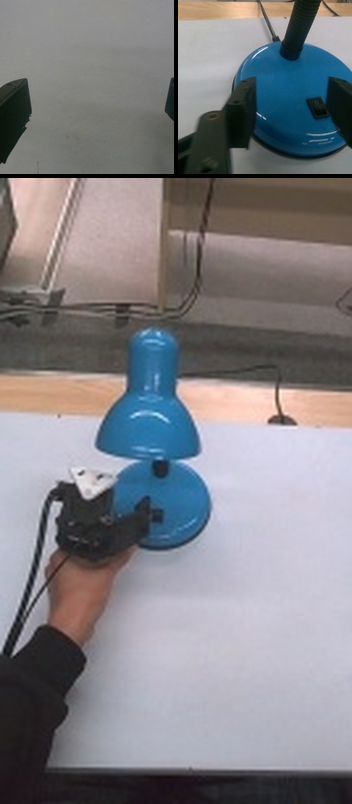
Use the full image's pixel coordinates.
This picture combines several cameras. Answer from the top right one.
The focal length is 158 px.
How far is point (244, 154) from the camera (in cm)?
13.3
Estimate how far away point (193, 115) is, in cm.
14.7
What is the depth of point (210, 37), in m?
0.220
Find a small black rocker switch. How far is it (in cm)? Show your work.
Pixel: (319, 107)
Edges: (314, 97), (323, 117)
Size in pixels = √((323 − 314)² + (117 − 97)²) = 22 px
Real size ≈ 2.0 cm
Depth = focal length × real size / size in pixels = 158 × 2.0 / 22 = 14.4 cm
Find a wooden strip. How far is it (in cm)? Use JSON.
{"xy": [195, 9], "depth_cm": 28.2}
